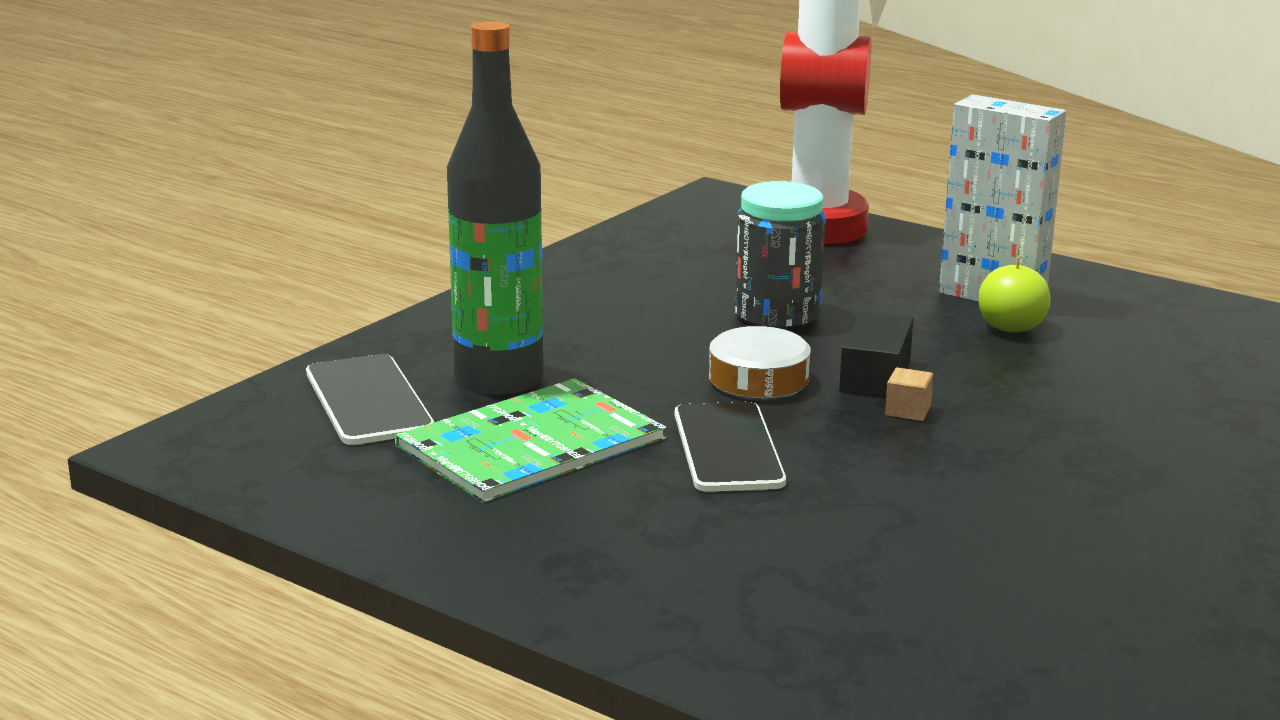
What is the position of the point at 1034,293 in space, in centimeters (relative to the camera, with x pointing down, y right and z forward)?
(-5.9, 35.1, 159.0)

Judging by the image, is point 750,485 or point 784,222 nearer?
point 750,485

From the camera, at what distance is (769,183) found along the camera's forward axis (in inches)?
64.29

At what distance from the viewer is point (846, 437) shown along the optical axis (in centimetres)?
142.0

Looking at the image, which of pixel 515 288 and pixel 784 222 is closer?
pixel 515 288

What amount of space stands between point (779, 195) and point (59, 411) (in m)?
1.771

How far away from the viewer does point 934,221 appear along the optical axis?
12.807 ft

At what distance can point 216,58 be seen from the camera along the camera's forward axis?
5.178 metres

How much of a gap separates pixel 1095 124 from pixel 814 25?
119.63 inches

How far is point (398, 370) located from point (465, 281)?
0.363ft

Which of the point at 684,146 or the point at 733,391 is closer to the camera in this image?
the point at 733,391

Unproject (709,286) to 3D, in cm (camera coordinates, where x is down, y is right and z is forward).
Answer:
(-7.1, 6.7, 172.3)

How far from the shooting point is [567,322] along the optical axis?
64.40 inches

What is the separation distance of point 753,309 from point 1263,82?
3093 millimetres

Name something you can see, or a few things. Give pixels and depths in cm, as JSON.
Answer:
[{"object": "cube", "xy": [909, 394], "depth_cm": 144.2}, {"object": "phone", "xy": [367, 398], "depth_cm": 146.0}]

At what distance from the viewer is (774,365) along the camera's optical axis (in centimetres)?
146.8

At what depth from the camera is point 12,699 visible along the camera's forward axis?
2211 millimetres

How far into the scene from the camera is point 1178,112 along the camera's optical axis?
14.988 feet
